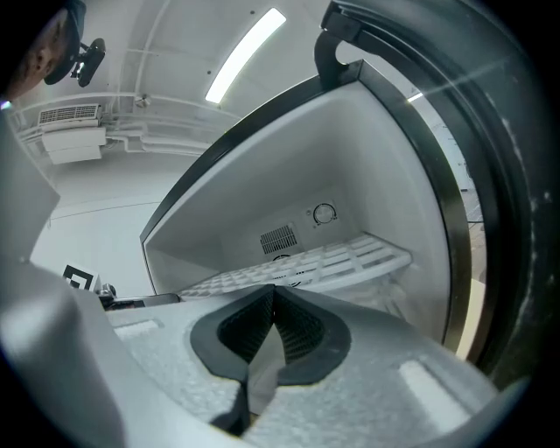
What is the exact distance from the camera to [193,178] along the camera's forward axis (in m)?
0.112

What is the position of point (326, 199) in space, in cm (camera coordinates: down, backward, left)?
(-4.3, -25.7, -9.7)

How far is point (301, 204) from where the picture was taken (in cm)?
27.3

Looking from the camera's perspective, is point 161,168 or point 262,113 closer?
point 262,113

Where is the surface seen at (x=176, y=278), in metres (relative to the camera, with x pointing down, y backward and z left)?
(0.126, -0.234, 0.226)

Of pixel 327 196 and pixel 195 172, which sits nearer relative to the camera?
pixel 195 172

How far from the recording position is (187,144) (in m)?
1.540

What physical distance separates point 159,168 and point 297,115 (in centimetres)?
267.0

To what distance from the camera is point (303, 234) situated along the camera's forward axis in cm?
28.5

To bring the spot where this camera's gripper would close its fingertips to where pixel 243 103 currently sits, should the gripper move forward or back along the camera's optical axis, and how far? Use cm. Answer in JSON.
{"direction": "forward", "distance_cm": 201.7}

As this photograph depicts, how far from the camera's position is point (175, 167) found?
1866mm

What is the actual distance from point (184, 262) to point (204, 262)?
54mm

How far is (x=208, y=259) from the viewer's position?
12.62 inches

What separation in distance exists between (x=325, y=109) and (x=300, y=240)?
24.7 cm

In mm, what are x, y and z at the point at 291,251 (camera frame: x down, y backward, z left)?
(70, -299, -29)

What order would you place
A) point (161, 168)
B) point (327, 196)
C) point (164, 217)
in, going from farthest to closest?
point (161, 168), point (327, 196), point (164, 217)

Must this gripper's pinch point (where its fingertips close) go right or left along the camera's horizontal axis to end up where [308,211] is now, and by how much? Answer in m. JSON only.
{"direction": "right", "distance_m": 0.069}

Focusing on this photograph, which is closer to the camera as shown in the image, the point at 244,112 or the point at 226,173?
the point at 226,173

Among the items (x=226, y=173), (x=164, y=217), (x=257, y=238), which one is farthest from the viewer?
(x=257, y=238)

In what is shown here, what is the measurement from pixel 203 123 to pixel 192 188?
276.2cm

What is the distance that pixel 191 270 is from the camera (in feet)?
0.891

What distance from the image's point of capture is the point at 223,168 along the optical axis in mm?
101

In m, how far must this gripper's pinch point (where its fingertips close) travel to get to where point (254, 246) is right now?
0.229

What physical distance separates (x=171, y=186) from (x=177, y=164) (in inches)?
18.68

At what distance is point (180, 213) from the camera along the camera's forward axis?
14.0 cm

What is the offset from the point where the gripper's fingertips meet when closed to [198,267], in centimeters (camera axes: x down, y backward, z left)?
(6.1, -18.3, 19.4)

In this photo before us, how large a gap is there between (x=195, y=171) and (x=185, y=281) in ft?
0.880
